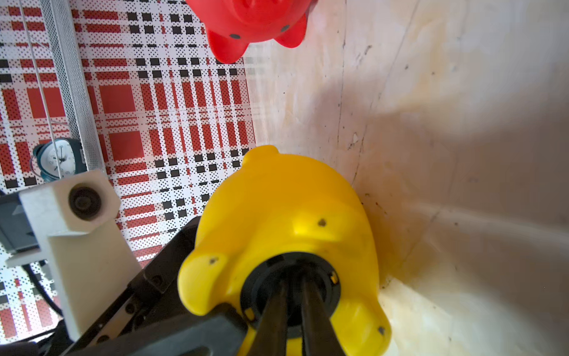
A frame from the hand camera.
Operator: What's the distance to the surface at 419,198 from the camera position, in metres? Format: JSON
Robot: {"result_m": 0.097}
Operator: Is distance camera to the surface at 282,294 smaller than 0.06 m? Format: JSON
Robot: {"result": false}
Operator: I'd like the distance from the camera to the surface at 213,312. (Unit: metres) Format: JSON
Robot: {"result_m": 0.083}
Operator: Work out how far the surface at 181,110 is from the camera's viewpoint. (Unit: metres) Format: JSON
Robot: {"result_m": 0.619}
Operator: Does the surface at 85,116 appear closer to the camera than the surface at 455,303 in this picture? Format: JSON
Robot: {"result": false}
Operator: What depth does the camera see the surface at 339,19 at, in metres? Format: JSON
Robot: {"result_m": 0.136}
